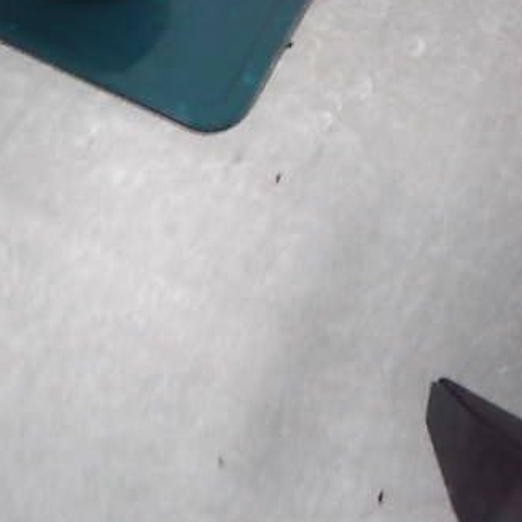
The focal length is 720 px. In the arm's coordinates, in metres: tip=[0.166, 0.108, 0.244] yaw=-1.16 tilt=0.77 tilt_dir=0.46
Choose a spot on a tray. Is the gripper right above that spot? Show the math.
Tray: at (229, 11)
Where the gripper would land: (185, 488)
Gap right in the picture ≈ 0.028 m
Gap up in the picture ≈ 0.264 m
Picture right, in the arm's axes = (cos(yaw), sin(yaw)) = (cos(-1.16), sin(-1.16)) = (0.399, -0.917)
Picture up, in the arm's axes = (-sin(yaw), cos(yaw)) = (0.917, 0.399)
Move = gap right * picture right + gap up * picture up = 0.028 * (0.399, -0.917) + 0.264 * (0.917, 0.399) = (0.253, 0.080) m
Goal = tip + move = (0.166, 0.108) + (0.253, 0.080) = (0.419, 0.188) m
Length of the move = sqrt(0.253^2 + 0.080^2) = 0.265 m
Lined up (within 0.02 m)? 0.265 >= 0.02, so no
